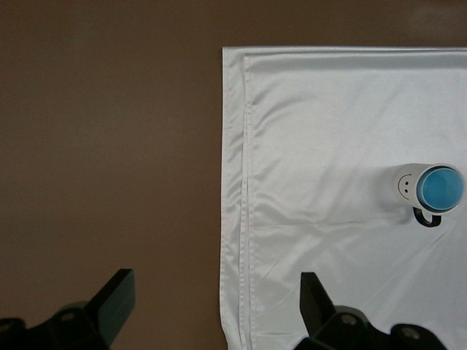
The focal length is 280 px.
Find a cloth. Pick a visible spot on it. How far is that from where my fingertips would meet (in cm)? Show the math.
Where the fingertips would meet: at (218, 285), depth ≈ 16.4 cm
Cloth: at (323, 122), depth ≈ 58.2 cm
Forward = object depth - fingertip depth = 58.2 - 16.4 = 41.8 cm
Right of the fingertips ≈ 19.1 cm
Down from the fingertips ≈ -17.8 cm
Total distance = √(forward² + right² + down²) = √(41.8² + 19.1² + (-17.8)²) = 49.3 cm
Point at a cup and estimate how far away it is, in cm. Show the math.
Pixel: (430, 187)
Edges: (406, 164), (451, 209)
Size in the image = √((451 - 406)² + (209 - 164)²) = 64 px
Actual size ≈ 11.5 cm
Depth = focal length · actual size / size in the image = 280 · 11.5 / 64 = 50.3 cm
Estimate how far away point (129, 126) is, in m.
0.589
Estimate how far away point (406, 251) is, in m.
0.607
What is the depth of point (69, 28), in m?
0.571
